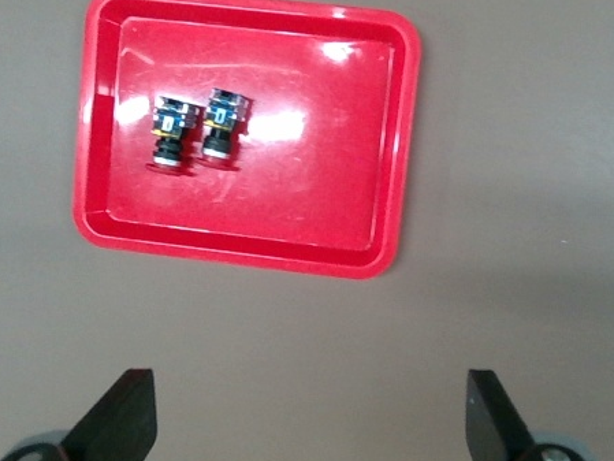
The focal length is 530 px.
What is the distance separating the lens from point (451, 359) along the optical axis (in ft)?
1.85

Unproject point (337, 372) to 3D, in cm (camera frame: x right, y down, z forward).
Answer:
(3.3, 15.3, 58.2)

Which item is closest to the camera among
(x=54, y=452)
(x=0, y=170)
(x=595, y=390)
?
(x=54, y=452)

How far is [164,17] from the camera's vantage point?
544 mm

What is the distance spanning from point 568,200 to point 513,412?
1.530ft

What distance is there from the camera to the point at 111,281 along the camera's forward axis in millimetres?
596

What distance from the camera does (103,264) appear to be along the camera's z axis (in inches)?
23.41

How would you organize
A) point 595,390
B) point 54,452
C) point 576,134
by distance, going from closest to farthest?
point 54,452 < point 576,134 < point 595,390

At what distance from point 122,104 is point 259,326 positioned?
27.7cm

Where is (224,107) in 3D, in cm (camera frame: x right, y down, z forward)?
(-8.0, -12.1, 52.1)

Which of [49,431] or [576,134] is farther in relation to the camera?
[49,431]

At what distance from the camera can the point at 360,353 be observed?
0.58 m

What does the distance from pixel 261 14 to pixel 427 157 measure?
0.718ft

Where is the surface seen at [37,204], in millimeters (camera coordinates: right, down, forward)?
(-291, -29, 594)

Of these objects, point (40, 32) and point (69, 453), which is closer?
point (69, 453)

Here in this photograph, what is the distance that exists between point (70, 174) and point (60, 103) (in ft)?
0.25

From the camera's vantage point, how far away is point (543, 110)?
0.52 metres

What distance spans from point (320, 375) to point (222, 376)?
10.8cm

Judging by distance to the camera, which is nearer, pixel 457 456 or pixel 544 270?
pixel 544 270

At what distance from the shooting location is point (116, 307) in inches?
23.60

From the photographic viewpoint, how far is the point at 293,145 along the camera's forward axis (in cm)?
55.2

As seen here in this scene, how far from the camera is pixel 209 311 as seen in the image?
23.16 inches

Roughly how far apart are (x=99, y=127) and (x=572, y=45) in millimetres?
491
